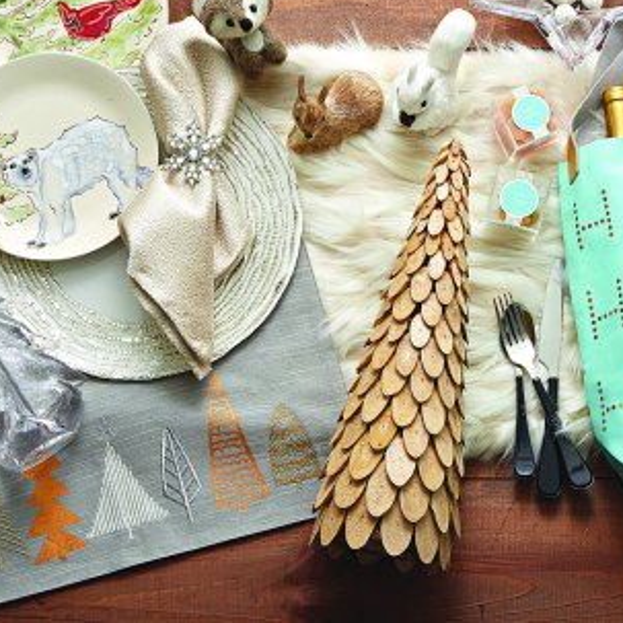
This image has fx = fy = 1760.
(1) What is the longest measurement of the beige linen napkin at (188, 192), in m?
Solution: 0.31
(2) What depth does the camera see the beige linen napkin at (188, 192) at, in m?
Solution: 1.54
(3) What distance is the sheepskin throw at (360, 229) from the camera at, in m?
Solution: 1.56
